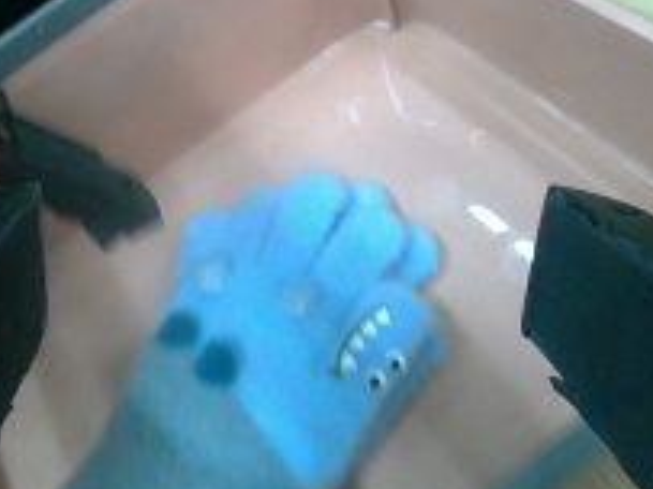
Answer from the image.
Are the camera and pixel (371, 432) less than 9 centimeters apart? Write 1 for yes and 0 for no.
0
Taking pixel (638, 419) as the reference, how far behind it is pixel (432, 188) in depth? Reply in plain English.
Something like 16.0 centimeters.
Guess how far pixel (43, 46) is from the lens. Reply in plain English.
The depth is 21.7 centimeters.
